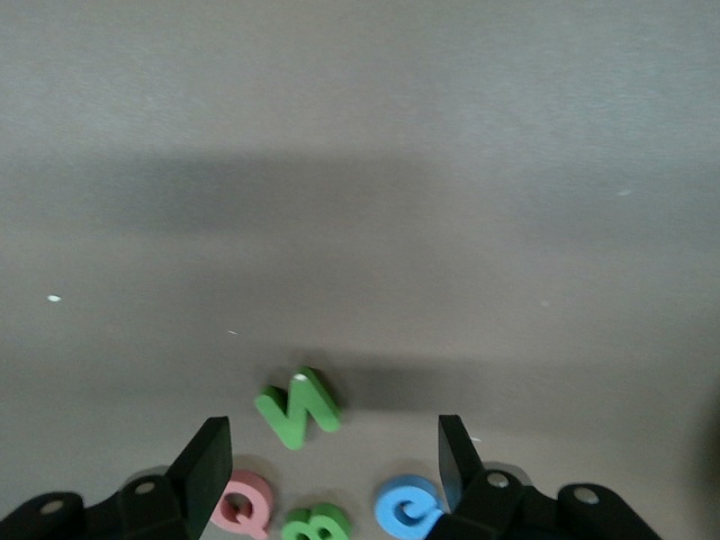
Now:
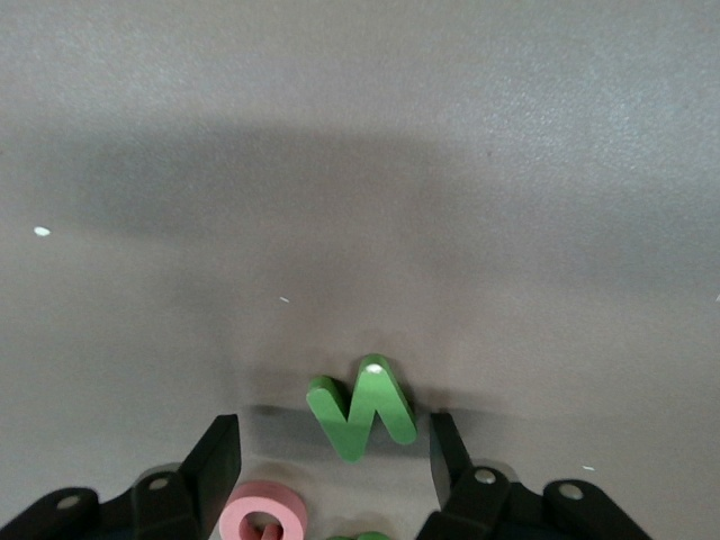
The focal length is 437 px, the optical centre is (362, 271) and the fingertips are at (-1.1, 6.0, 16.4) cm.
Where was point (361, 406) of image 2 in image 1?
[295, 406]
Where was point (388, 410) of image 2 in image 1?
[315, 407]
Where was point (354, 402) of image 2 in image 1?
[290, 404]
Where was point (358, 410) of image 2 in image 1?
[293, 409]
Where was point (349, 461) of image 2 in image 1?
[293, 448]
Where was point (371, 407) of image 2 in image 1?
[302, 406]
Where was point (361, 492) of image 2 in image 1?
[310, 471]
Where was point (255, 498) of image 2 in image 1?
[229, 482]
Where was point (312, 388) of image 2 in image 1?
[258, 395]
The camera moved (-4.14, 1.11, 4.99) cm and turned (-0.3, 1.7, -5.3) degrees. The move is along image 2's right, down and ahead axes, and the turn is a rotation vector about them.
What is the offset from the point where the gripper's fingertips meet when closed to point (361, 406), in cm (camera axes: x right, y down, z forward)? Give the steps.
Same point in image 1: (295, 406)
Lens distortion: small
Without the rotation = (295, 406) rotated by (0.3, -1.7, 5.3) degrees = (270, 397)
Disparity in x = 270 - 361 = -91 px
Pixels from centre = 270 - 362 = -92 px
Depth = (focal length * move right - pixels from centre * move ahead) / disparity = (437 * (-4.14) - (-92) * 4.99) / (-91) = (-1809.18 - (-459.08)) / (-91) = -1350.1 / (-91) = 14.8 cm
Right of the camera = (x - centre x) * depth / focal length = (361 - 362) * 14.8 / 437 = 0.0 cm
Down from the camera = (y - centre y) * depth / focal length = (406 - 271) * 14.8 / 437 = 4.6 cm
Offset = (right, down, depth) - fingertips = (0.0, 4.6, 14.8) - (-1.1, 6.0, 16.4) = (1.1, -1.4, -1.6) cm
Between the fingers? maybe
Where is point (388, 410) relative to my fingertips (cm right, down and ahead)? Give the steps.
Same point in image 1: (315, 407)
Lens distortion: small
Without the rotation = (315, 407) rotated by (0.3, -1.7, 5.3) degrees = (290, 400)
Disparity in x = 290 - 388 = -98 px
Pixels from centre = 290 - 362 = -72 px
Depth = (focal length * move right - pixels from centre * move ahead) / disparity = (437 * (-4.14) - (-72) * 4.99) / (-98) = (-1809.18 - (-359.28)) / (-98) = -1449.9 / (-98) = 14.8 cm
Right of the camera = (x - centre x) * depth / focal length = (388 - 362) * 14.8 / 437 = 0.9 cm
Down from the camera = (y - centre y) * depth / focal length = (410 - 271) * 14.8 / 437 = 4.7 cm
Offset = (right, down, depth) - fingertips = (0.9, 4.7, 14.8) - (-1.1, 6.0, 16.4) = (2.0, -1.3, -1.6) cm
Between the fingers? maybe
